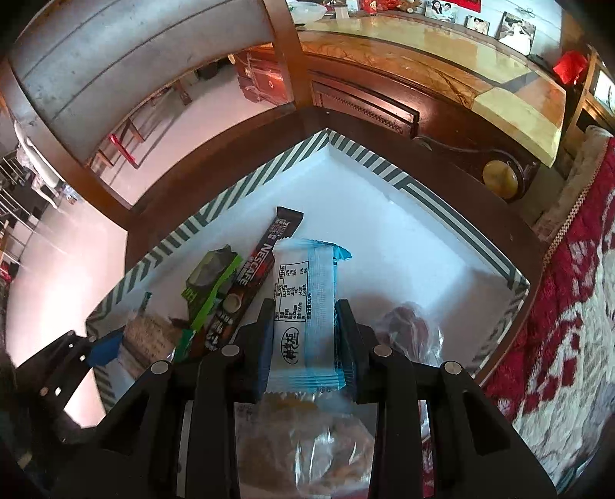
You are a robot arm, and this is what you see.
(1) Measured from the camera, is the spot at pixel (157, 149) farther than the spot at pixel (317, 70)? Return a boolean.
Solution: true
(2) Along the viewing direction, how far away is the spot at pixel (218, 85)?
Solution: 1466 mm
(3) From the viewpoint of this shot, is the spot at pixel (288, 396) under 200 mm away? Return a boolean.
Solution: true
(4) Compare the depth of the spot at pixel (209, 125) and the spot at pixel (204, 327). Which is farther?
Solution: the spot at pixel (209, 125)
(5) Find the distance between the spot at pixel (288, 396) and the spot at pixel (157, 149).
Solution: 1577 mm
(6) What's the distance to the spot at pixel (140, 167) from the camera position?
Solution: 1125 mm
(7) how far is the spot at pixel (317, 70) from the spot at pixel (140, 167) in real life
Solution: 1187 mm
